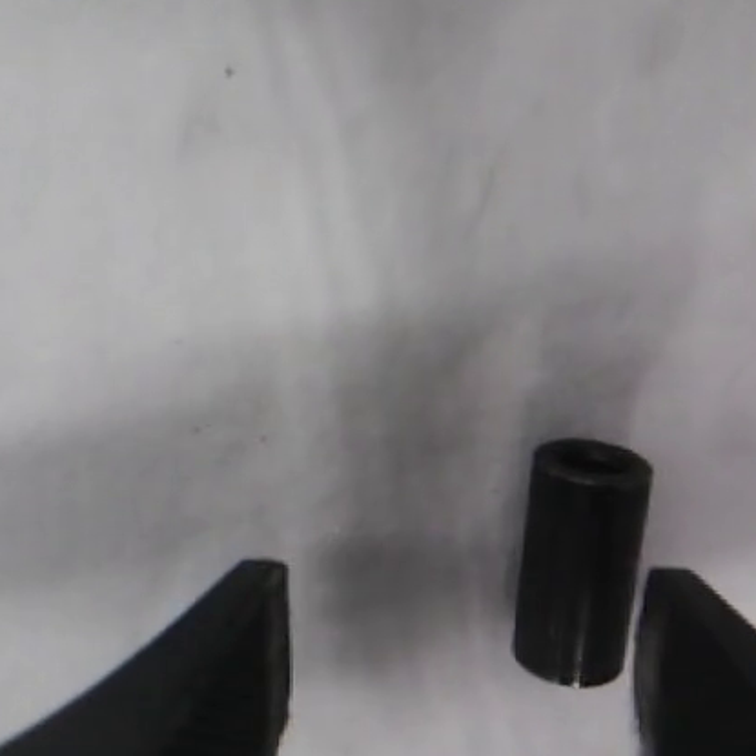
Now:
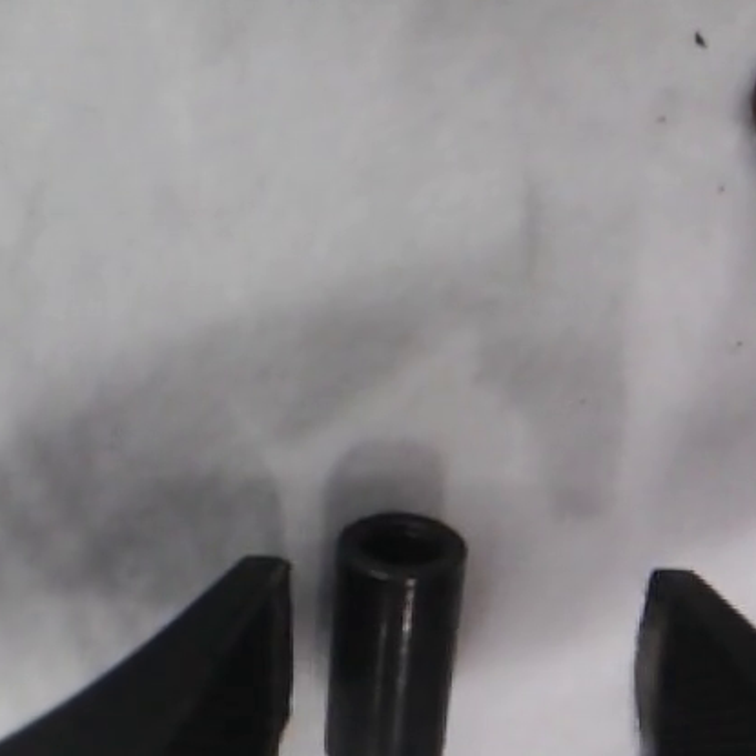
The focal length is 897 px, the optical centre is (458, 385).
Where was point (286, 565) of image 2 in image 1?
on the gripper
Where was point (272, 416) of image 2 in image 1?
[625, 367]
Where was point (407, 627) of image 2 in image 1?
moved
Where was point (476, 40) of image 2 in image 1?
out of view
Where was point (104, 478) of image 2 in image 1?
[489, 403]
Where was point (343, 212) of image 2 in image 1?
[716, 199]
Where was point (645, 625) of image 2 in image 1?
on the gripper
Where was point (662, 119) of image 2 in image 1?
out of view
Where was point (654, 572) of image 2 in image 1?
on the gripper
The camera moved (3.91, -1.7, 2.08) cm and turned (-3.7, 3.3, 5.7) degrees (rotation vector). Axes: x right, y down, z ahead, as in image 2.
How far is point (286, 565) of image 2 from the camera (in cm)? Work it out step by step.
Same point in image 1: it moves with the camera, so can't triangulate
Depth ≈ 11.2 cm
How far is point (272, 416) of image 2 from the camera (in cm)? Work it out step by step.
Same point in image 1: (625, 367)
Lens distortion: small
With the camera's turn undone = (625, 367) rotated by (3.7, -3.3, -5.7) degrees = (567, 296)
Shift in x = 567 - 272 = 295 px
Pixels from centre = 567 - 458 = 109 px
Depth = (focal length * move right - pixels from centre * move ahead) / shift = (897 * 3.91 - 109 * 2.08) / 295 = (3507.27 - 226.72) / 295 = 3280.55 / 295 = 11.1 cm
